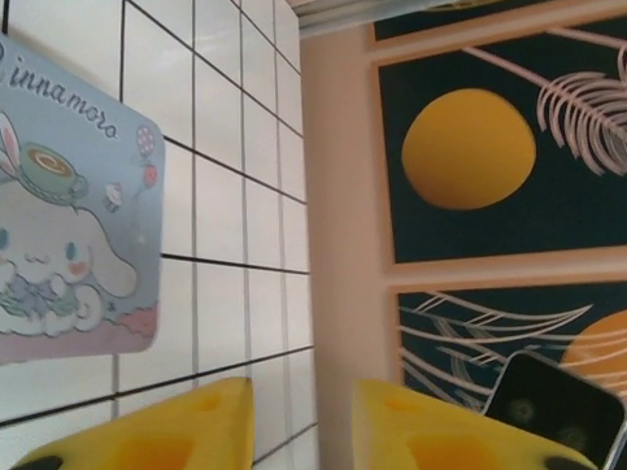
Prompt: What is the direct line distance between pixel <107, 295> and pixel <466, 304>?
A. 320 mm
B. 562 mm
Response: B

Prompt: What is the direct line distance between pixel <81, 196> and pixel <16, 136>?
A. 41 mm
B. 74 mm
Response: A

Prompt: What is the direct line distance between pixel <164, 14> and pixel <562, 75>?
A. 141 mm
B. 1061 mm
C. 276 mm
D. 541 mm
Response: D

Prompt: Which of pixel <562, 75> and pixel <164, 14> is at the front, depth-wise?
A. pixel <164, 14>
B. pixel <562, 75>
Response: A

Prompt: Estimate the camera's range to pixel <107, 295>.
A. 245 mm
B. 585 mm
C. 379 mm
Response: A

